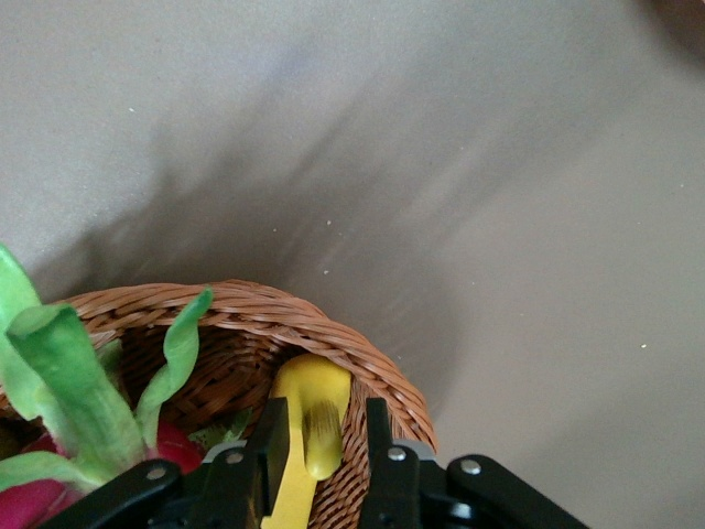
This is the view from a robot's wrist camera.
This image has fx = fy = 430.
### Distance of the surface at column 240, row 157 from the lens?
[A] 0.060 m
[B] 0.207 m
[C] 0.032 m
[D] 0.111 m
[B] 0.207 m

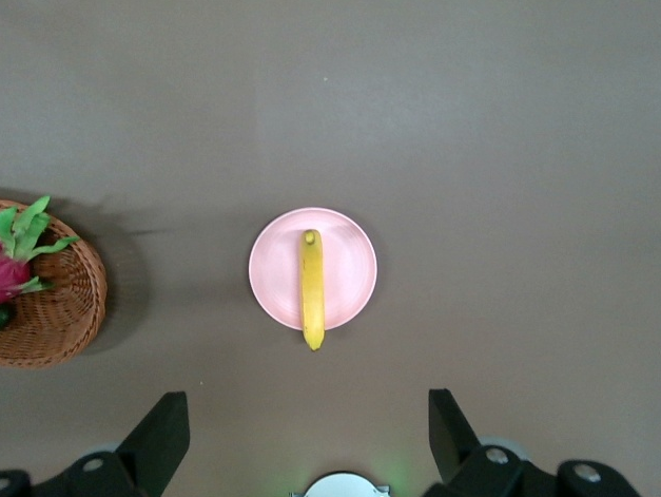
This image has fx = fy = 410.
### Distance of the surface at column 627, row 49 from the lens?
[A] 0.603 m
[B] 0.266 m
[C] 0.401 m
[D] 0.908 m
[A] 0.603 m

